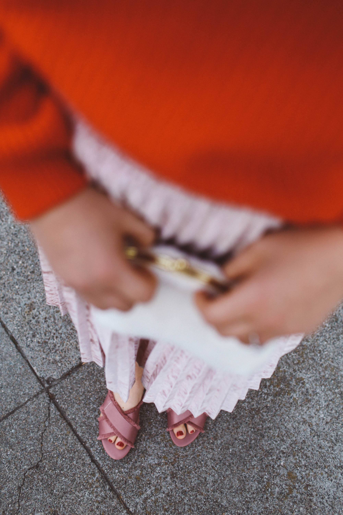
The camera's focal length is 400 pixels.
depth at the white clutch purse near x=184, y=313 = 50.9 centimeters
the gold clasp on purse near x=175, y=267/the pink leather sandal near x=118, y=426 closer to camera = the gold clasp on purse
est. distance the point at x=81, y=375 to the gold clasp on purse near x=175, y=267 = 83.1 centimeters
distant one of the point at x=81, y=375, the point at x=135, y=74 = the point at x=81, y=375
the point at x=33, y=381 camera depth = 116.0 centimeters
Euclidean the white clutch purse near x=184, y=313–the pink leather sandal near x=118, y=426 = 67.6 centimeters
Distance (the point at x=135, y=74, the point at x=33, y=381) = 99.4 centimeters
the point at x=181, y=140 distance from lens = 43.0 centimeters
